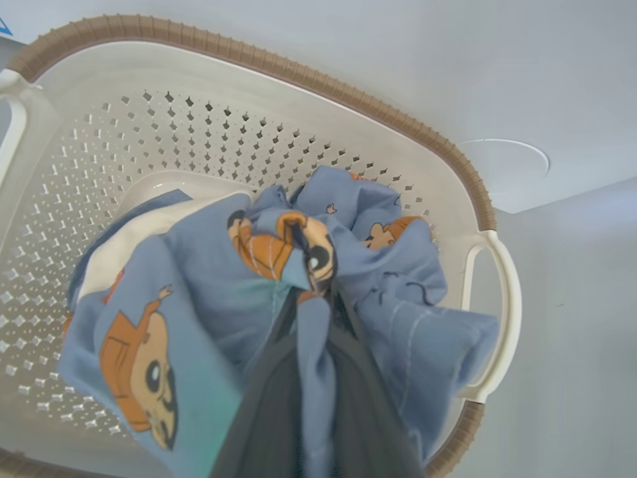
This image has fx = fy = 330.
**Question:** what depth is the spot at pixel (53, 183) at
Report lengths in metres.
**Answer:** 0.192 metres

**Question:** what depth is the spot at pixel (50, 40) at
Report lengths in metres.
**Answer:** 0.147 metres

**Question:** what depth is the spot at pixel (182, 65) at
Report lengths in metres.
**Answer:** 0.184 metres

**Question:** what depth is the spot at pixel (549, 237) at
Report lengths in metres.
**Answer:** 0.423 metres

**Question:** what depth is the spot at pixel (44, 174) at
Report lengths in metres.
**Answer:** 0.183 metres

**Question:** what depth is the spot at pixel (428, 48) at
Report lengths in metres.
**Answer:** 0.191 metres

